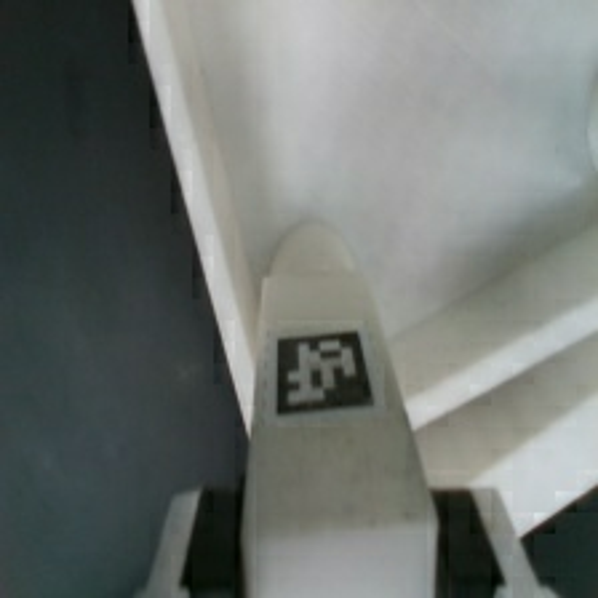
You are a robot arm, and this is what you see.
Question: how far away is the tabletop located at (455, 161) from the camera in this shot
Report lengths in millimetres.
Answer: 147 millimetres

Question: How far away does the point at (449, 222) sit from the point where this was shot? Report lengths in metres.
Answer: 0.151 metres

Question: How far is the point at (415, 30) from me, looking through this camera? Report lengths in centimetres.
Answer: 13.7 centimetres

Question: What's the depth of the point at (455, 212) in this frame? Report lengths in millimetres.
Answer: 151 millimetres

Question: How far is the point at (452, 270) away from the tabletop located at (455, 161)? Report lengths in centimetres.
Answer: 2.3 centimetres

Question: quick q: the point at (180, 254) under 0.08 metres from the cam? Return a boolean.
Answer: false

